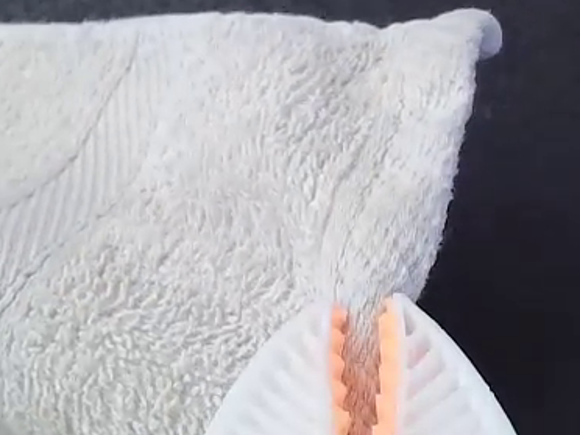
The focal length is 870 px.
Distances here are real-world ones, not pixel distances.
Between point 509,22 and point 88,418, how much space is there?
14.6 centimetres

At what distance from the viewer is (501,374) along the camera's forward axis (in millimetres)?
193

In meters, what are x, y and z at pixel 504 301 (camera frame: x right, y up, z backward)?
(0.050, -0.020, -0.198)

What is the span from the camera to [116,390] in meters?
0.176

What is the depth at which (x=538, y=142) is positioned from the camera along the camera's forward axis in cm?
20.7

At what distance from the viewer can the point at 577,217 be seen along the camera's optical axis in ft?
0.654

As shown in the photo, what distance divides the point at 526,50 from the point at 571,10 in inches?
0.71

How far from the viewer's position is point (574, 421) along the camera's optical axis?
185 millimetres

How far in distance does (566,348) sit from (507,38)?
0.083 metres

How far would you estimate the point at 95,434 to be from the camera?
6.93 inches

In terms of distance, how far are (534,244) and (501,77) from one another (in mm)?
45

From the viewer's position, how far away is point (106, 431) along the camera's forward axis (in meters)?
0.175

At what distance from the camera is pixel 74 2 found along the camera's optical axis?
260 millimetres

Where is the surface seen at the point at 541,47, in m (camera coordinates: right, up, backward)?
(0.065, 0.044, -0.214)

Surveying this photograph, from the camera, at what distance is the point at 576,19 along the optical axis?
0.702 ft

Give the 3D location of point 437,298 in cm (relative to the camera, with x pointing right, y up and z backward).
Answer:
(3.5, -1.9, -20.2)
